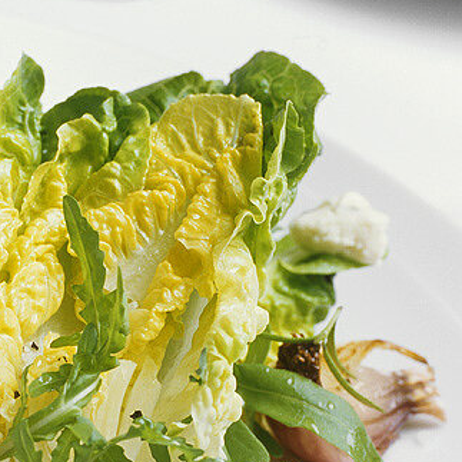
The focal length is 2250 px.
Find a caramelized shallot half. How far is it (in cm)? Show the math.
Position in the image: (365, 382)
Endpoints: (272, 422), (434, 379)
Size in the image = sqrt((434 - 272)^2 + (422 - 379)^2) = 168 px
Physical size ≈ 4.8 cm
Depth = focal length * physical size / size in the image = 2250 * 4.8 / 168 = 64.3 cm
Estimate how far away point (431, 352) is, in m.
0.68
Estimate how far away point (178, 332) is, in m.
0.60
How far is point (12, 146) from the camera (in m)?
0.61
